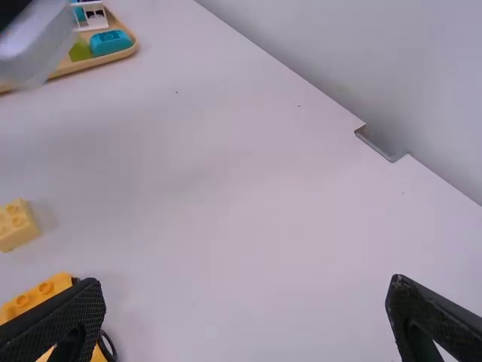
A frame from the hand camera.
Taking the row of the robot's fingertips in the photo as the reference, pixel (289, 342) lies below it.
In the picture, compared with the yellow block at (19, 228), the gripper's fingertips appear lower.
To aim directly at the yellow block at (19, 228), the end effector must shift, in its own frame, down.
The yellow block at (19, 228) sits 0.26 meters from the gripper's fingertips.
